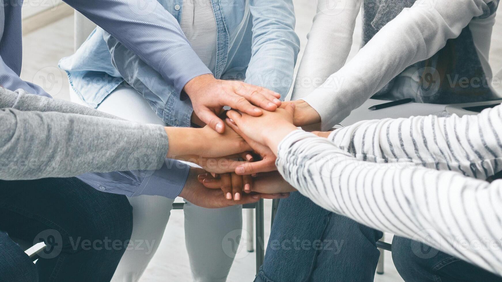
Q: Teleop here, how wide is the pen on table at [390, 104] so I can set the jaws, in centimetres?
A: about 1.1 cm
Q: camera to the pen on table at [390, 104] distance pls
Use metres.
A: about 1.399 m
